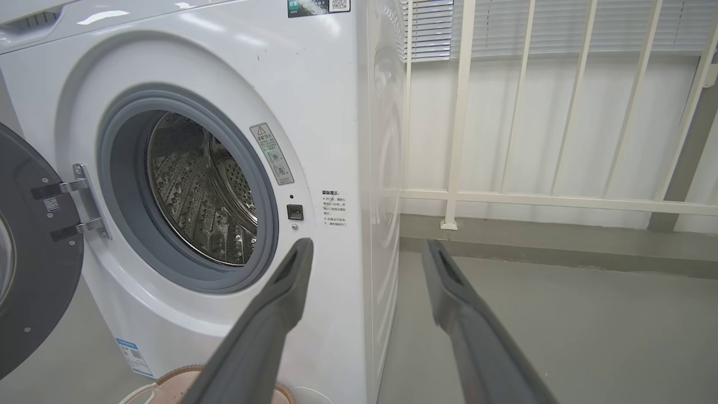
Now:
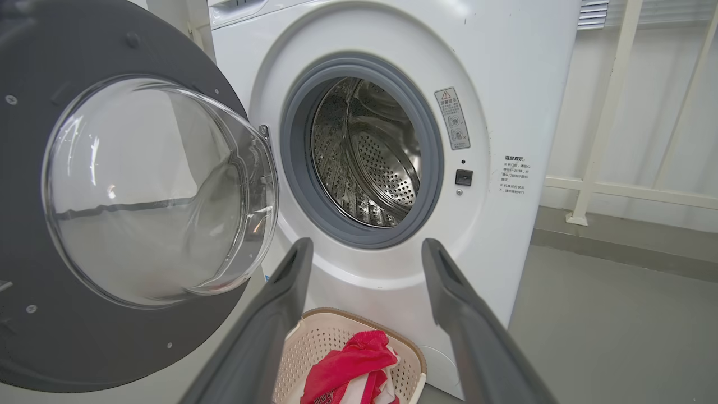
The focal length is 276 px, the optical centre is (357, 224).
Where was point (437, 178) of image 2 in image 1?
[272, 214]
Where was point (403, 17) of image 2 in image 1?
[202, 50]
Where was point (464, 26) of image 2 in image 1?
[258, 63]
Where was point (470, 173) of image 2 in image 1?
[300, 207]
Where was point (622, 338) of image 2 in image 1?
hidden
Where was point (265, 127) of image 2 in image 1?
[79, 166]
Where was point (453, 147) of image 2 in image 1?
[279, 182]
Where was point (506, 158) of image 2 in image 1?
[323, 193]
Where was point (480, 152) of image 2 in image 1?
[303, 187]
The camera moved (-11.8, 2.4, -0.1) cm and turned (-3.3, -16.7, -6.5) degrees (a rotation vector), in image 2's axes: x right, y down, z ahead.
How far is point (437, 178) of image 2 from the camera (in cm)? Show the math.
In image 1: (272, 214)
Lens distortion: small
With the camera's turn undone = (272, 214) rotated by (3.3, 16.7, 6.5) degrees = (357, 194)
Shift in x = 357 − 437 = -80 px
Pixels from centre = 357 − 357 = 0 px
Depth = (focal length × move right − pixels from centre × move ahead) ÷ shift = (276 × (-11.8) − 0 × (-0.1)) ÷ (-80) = (-3256.8 − 0) ÷ (-80) = -3256.8 ÷ (-80) = 40.7 cm
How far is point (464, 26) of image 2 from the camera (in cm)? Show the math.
In image 1: (258, 63)
Lens distortion: small
With the camera's turn undone = (258, 63) rotated by (3.3, 16.7, 6.5) degrees = (359, 44)
Shift in x = 359 − 464 = -105 px
Pixels from centre = 359 − 357 = 2 px
Depth = (focal length × move right − pixels from centre × move ahead) ÷ shift = (276 × (-11.8) − 2 × (-0.1)) ÷ (-105) = (-3256.8 − (-0.2)) ÷ (-105) = -3256.6 ÷ (-105) = 31.0 cm
